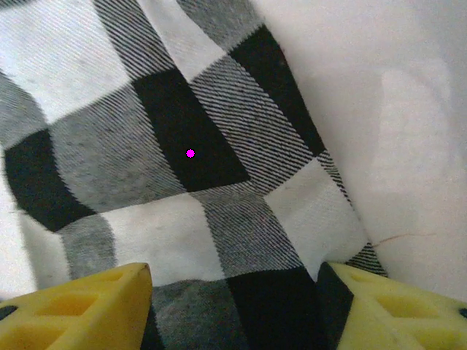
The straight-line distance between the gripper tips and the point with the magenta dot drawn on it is 4.3 centimetres.
